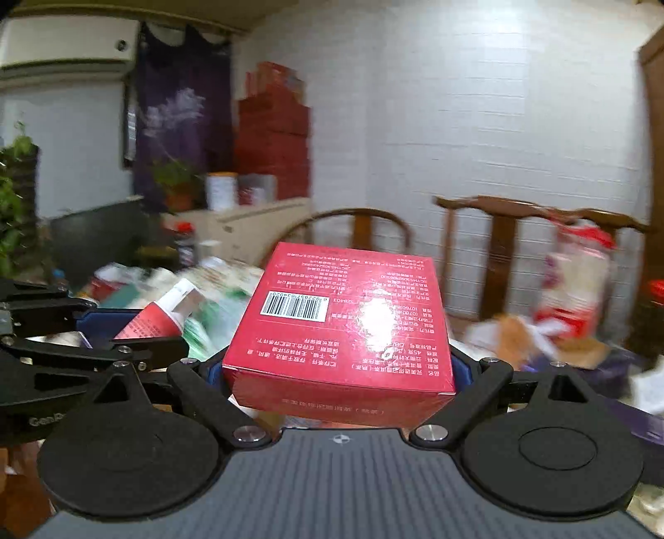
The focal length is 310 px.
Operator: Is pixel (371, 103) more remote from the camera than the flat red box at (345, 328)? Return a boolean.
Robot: true
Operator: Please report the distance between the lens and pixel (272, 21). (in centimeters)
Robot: 145.7 centimeters
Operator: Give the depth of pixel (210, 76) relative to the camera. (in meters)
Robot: 1.467 meters
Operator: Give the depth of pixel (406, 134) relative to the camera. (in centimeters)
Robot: 133.3 centimeters
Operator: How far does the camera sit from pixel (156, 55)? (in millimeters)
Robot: 1134 millimeters
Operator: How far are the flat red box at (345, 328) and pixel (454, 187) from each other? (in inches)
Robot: 51.8 inches
